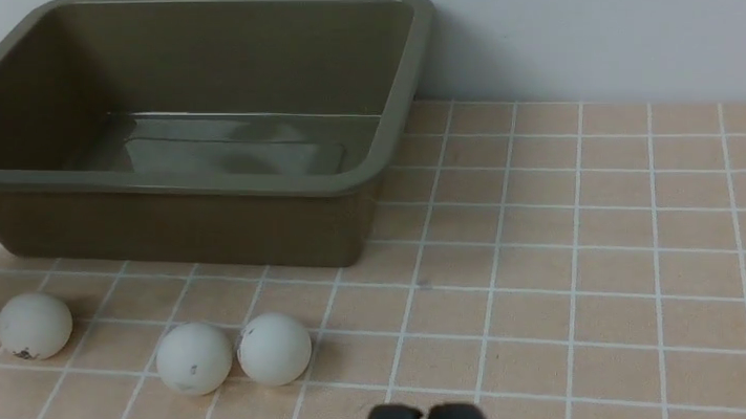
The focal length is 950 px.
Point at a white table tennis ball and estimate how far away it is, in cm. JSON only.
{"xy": [35, 323], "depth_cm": 54.5}
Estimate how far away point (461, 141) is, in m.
0.68
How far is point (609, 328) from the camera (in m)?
0.53
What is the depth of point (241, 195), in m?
0.53
